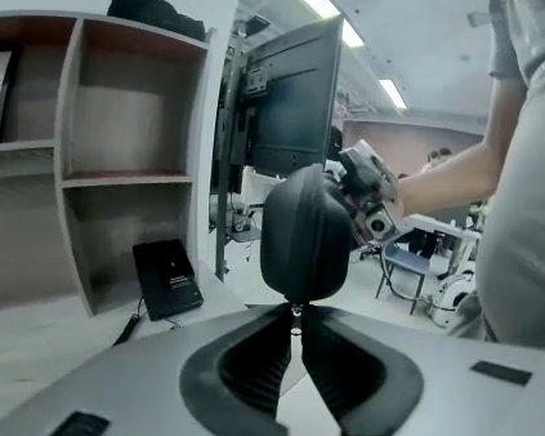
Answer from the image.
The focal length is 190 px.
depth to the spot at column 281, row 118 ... 0.81 m
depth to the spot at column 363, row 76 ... 2.77 m
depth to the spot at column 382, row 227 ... 0.23 m
